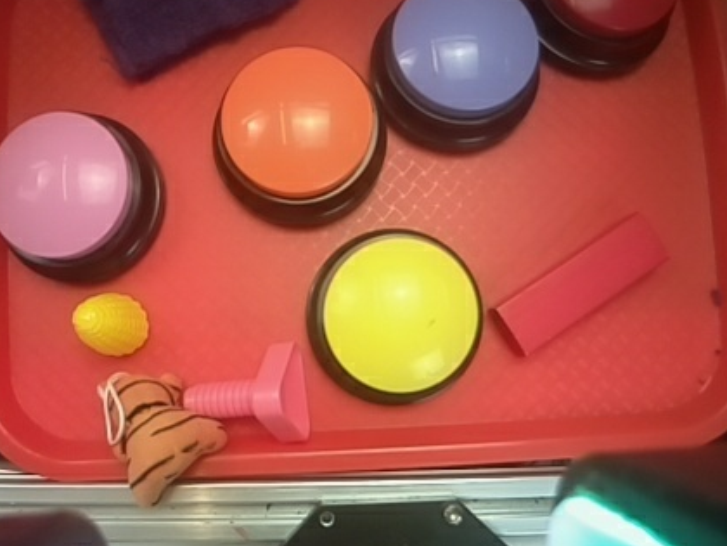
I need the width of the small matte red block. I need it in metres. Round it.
0.03 meters
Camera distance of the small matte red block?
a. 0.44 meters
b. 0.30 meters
b
